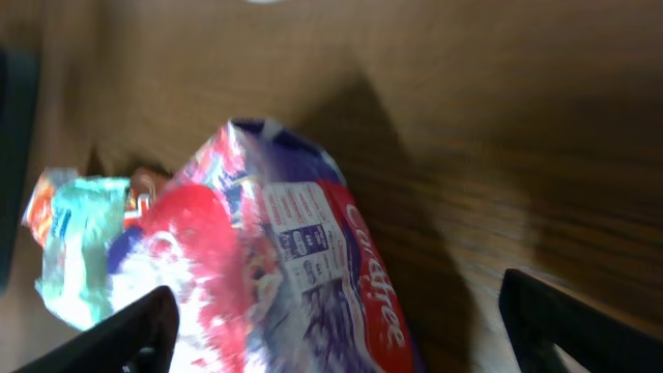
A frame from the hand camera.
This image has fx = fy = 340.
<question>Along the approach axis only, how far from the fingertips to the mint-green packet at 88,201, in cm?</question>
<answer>12.5 centimetres</answer>
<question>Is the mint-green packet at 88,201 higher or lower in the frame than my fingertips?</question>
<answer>higher</answer>
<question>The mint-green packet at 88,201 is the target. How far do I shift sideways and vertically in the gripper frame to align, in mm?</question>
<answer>161 millimetres left / 31 millimetres down</answer>
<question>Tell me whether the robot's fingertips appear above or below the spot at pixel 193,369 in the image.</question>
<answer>above</answer>
